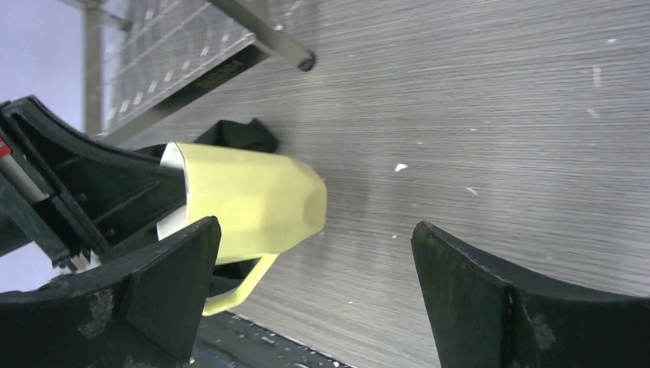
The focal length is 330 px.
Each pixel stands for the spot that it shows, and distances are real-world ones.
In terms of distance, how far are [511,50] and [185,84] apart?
32.3 centimetres

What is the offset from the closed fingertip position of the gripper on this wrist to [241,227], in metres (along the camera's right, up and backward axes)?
(-0.047, -0.007, -0.060)

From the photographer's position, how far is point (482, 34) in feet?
0.902

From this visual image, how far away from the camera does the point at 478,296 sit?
8.9 cm

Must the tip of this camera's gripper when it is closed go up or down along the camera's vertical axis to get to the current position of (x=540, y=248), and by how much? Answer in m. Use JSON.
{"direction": "down", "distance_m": 0.025}

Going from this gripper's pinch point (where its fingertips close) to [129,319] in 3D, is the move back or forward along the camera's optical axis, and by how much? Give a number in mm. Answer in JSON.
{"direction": "back", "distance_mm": 69}

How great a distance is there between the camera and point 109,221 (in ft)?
0.711

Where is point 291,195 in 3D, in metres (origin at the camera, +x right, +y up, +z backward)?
(-0.021, -0.005, -0.235)

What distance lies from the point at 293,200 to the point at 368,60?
0.180 meters

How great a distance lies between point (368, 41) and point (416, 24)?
0.050 meters

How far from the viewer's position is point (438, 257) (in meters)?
0.118

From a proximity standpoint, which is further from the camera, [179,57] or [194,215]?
[179,57]

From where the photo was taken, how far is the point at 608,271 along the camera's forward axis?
21.7 cm

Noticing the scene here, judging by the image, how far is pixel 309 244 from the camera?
34.8cm

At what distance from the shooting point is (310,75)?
37.0 cm

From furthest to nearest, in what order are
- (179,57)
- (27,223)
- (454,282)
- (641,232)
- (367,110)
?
(179,57) → (367,110) → (641,232) → (27,223) → (454,282)

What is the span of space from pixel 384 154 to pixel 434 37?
114 mm

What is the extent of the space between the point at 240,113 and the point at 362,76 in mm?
173

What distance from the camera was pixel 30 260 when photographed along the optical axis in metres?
0.617

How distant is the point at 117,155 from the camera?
21.6cm

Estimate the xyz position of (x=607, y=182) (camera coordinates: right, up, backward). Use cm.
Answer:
(19.4, 0.4, -22.2)

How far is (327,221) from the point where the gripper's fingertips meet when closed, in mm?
191

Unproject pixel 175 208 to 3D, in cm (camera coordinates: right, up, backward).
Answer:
(-10.6, -1.5, -24.2)

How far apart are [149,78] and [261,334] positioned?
1.243 feet

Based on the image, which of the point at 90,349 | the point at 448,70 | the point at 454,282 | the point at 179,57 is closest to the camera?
the point at 90,349

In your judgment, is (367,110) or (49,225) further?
(367,110)
